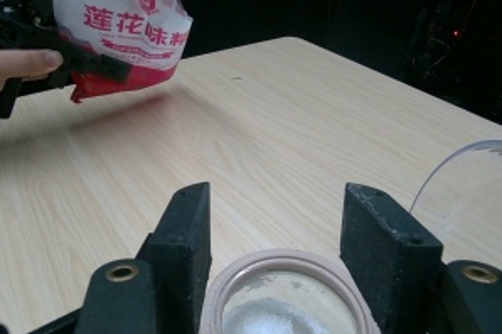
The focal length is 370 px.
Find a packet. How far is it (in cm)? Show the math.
Position in the image: (128, 22)
Edges: (72, 43), (191, 19)
Span in pixels = sqrt((191 - 72)^2 + (43 - 19)^2) = 121 px
Actual span: about 13.0 cm
Distance from the camera = focal length * actual span / span in pixels = 370 * 13.0 / 121 = 39.8 cm
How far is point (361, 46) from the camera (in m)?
1.574
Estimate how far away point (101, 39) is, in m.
0.364
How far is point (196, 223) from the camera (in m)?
0.080
